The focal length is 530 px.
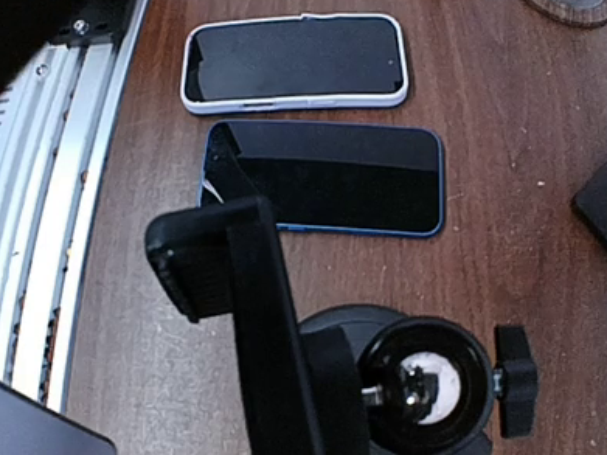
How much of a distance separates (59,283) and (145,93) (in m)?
0.147

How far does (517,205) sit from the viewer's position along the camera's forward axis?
0.309 m

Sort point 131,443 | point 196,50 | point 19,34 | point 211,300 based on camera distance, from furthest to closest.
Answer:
point 196,50, point 131,443, point 211,300, point 19,34

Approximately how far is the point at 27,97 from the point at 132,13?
109 millimetres

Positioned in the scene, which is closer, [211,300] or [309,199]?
[211,300]

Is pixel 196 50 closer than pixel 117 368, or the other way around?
pixel 117 368

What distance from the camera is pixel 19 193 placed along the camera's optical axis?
33.8 centimetres

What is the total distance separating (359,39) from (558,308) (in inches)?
8.57

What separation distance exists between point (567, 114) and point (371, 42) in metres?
0.144

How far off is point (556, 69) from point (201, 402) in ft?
1.079

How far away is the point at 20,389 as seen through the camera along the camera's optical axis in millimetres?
291

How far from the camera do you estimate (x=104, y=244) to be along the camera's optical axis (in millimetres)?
321

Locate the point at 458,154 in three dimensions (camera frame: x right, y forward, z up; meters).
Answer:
(0.098, 0.324, 0.047)

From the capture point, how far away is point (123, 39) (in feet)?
1.254

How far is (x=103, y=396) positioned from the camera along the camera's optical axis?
28.6 cm

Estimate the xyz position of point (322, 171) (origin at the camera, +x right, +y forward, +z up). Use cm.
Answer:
(1.1, 32.1, 3.4)

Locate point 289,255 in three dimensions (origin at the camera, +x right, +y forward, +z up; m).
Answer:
(-0.008, 0.309, -0.016)

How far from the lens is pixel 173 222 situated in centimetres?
9.7

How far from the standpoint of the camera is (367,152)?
0.324 metres

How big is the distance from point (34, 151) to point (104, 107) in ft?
0.200

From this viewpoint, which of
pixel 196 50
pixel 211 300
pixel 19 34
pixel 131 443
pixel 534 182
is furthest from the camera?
pixel 196 50

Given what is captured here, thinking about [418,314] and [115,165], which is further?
[115,165]

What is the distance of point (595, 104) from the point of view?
331mm
